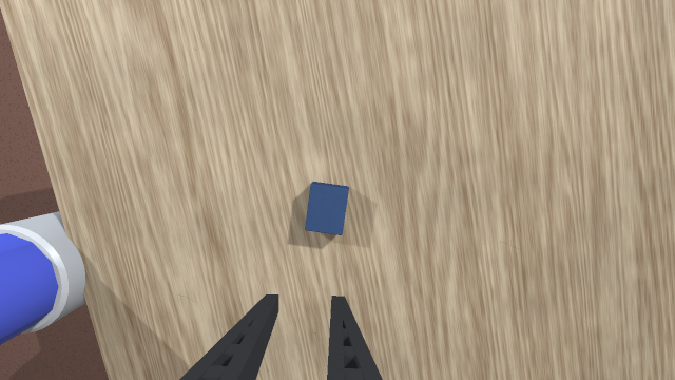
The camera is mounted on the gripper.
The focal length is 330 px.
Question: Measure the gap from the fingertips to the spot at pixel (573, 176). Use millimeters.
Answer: Close to 248 mm.

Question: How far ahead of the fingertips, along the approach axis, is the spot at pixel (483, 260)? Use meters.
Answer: About 0.156 m.

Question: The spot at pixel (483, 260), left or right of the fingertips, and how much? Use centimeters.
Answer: I'd say 12.8 cm right.

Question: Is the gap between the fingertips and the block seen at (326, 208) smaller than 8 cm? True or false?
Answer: false

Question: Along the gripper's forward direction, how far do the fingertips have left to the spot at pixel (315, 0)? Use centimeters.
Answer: Something like 15.6 cm.

